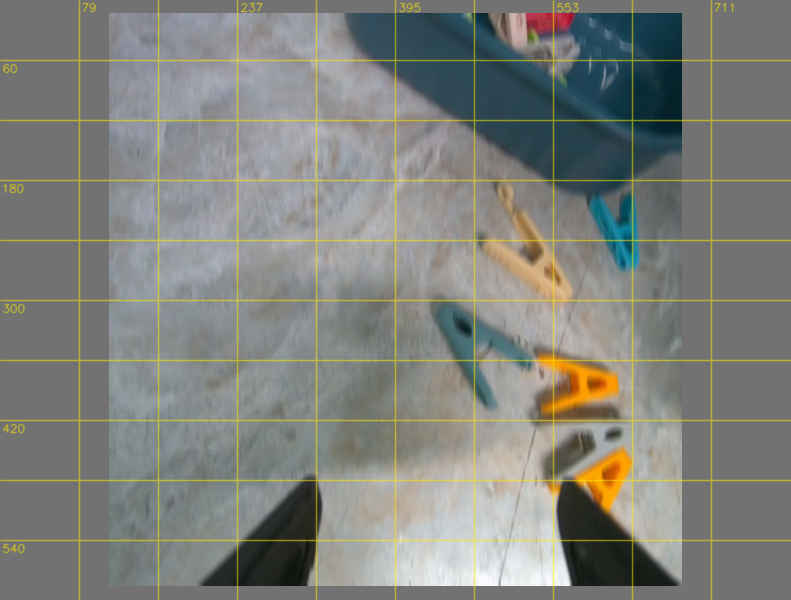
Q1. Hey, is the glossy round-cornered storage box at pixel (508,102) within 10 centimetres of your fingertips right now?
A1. No

